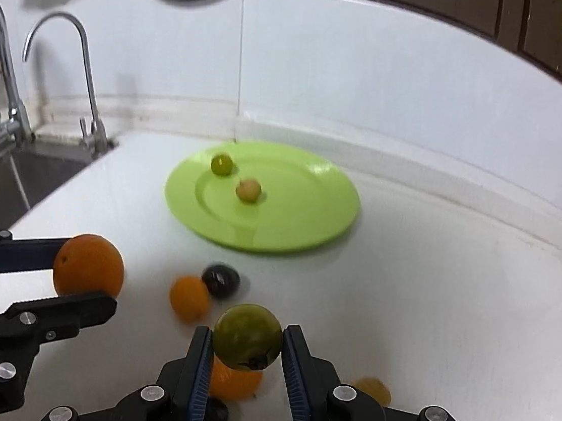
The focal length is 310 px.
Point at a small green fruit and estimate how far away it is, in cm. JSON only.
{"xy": [247, 337], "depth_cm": 11.0}
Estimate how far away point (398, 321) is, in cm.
24.0
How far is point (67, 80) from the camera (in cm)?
51.0
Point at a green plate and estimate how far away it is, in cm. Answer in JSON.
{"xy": [309, 227], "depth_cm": 30.6}
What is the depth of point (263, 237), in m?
0.290
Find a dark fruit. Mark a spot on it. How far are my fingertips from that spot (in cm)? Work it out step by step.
Where the fingertips would meet: pixel (249, 336), depth ≈ 12.9 cm
Dark fruit: pixel (222, 279), depth ≈ 23.9 cm
Forward = object depth − fingertip depth = 23.9 − 12.9 = 11.0 cm
Right of the fingertips ≈ -2.1 cm
Down from the fingertips ≈ -1.4 cm
Distance = √(forward² + right² + down²) = √(11.0² + (-2.1)² + (-1.4)²) = 11.3 cm
